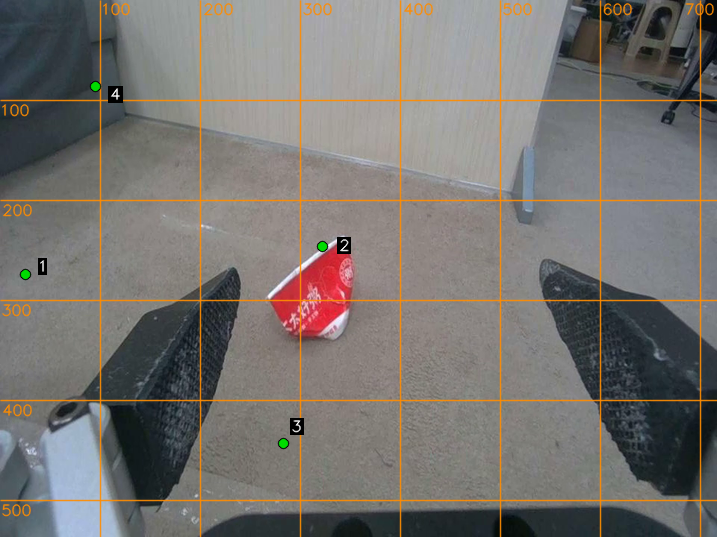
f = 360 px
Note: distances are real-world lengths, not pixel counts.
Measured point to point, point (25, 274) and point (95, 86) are 23.6 inches apart.
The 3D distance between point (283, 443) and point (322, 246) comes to 14.5 inches.
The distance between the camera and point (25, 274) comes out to 24.8 inches.
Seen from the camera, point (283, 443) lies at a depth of 18.0 inches.
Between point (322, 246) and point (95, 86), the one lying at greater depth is point (95, 86).
